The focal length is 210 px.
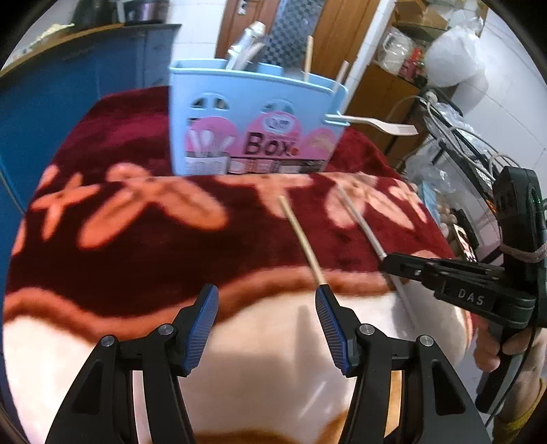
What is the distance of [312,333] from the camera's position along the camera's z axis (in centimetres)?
13.6

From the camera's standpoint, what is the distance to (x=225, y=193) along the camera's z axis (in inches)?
7.60

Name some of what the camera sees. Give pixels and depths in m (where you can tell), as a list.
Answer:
- wire rack [462, 143]
- wooden chopstick [301, 239]: 0.180 m
- light blue utensil box [256, 129]: 0.180 m
- white chopstick [362, 225]: 0.211 m
- white fork [376, 124]: 0.196 m

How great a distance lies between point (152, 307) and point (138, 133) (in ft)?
0.768

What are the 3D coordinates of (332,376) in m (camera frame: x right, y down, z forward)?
(0.045, 0.100, 0.119)

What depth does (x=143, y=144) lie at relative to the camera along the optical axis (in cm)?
21.7

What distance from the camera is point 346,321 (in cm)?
8.2

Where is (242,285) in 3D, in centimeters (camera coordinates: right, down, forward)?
(-1.9, 3.7, 14.6)

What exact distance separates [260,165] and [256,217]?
0.224ft

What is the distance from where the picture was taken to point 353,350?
0.219 feet

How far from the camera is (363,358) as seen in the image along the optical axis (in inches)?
2.45

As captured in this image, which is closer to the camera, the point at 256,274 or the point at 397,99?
the point at 256,274

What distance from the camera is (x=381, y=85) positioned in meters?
0.775

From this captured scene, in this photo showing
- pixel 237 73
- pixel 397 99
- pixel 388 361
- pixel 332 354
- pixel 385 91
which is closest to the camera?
pixel 388 361

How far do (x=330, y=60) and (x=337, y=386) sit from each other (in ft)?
4.986

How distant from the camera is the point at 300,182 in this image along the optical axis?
0.749 feet

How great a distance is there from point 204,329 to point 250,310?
5.2 cm

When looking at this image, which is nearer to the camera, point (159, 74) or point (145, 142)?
point (145, 142)
